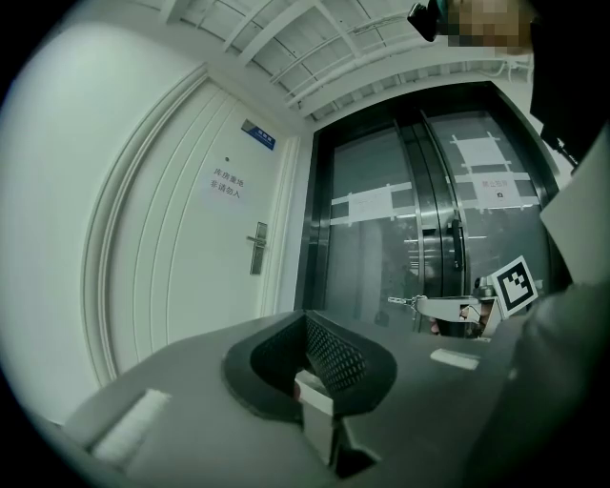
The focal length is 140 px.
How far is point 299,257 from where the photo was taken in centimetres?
112.1

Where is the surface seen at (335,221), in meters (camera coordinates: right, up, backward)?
(0.251, 0.161, -1.138)

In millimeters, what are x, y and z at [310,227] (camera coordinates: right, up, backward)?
(42, 114, -1139)

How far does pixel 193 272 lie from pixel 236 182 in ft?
1.83

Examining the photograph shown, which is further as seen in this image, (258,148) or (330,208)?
(330,208)

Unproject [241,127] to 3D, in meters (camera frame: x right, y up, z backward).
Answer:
(-0.432, 0.781, -0.779)

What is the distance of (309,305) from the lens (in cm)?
106.6

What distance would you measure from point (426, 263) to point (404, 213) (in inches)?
13.29

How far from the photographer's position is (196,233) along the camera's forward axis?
61.7 cm

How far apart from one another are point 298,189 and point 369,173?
0.58 meters

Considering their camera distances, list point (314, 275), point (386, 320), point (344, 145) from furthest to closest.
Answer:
point (344, 145)
point (314, 275)
point (386, 320)

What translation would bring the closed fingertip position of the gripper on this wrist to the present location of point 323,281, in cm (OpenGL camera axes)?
(13.5, -25.7, -96.7)

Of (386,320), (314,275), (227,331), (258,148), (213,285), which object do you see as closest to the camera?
(227,331)

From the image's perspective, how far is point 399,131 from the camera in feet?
2.75

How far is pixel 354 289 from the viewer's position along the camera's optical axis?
917 mm

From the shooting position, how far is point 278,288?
0.92 metres

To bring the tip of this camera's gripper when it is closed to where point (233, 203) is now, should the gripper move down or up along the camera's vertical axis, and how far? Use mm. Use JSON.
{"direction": "up", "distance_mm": 275}

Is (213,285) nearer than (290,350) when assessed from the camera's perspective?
No

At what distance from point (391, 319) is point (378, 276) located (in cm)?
27.1

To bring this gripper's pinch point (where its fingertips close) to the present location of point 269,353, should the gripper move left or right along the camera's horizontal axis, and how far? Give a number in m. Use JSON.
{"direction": "left", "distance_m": 0.028}

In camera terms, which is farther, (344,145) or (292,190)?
(344,145)

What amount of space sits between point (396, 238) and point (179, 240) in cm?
118.3

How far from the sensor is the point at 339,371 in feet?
0.21

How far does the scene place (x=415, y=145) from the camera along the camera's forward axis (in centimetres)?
77.4

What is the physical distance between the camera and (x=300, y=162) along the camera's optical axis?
118.6 centimetres

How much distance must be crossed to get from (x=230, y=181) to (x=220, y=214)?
210mm

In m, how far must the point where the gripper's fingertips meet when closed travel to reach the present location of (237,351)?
0.07
